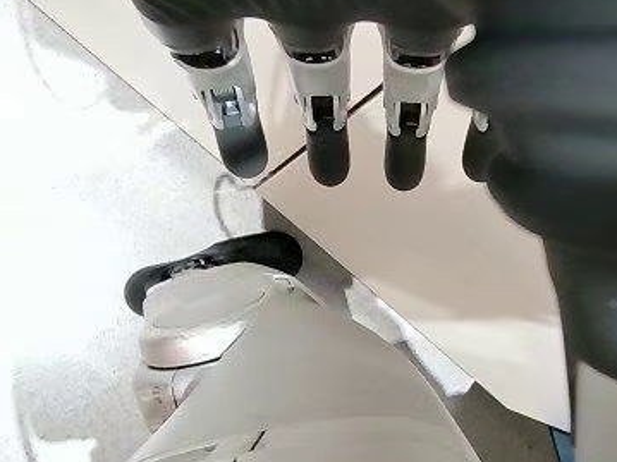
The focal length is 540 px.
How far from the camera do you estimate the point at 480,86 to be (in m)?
0.06

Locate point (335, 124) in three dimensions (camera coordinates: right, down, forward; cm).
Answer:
(0.9, -3.2, 16.7)

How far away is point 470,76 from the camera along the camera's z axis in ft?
0.21

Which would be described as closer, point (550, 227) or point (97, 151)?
point (550, 227)

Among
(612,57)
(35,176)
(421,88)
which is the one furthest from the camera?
(35,176)

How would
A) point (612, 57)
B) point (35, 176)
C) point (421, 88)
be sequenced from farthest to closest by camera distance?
point (35, 176)
point (421, 88)
point (612, 57)

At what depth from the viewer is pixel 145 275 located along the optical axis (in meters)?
0.64

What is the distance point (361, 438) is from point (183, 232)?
556 millimetres

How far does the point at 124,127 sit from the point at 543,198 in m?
0.66

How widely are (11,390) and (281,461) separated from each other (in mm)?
639

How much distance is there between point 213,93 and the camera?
0.14 metres

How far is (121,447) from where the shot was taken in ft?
2.22

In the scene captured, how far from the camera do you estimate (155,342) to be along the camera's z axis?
0.29 meters

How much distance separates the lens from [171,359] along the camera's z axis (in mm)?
281

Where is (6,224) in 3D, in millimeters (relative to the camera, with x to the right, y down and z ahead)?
(-340, -4, 658)

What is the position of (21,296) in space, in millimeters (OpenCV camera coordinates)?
(-331, 79, 664)

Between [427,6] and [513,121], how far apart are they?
3.1 centimetres

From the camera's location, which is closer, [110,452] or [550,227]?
[550,227]

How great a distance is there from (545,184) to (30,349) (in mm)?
715

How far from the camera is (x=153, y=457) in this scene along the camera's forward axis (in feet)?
0.52

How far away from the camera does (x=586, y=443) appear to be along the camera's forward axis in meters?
0.08

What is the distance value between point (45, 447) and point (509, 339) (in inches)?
22.31

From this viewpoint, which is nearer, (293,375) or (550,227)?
(550,227)
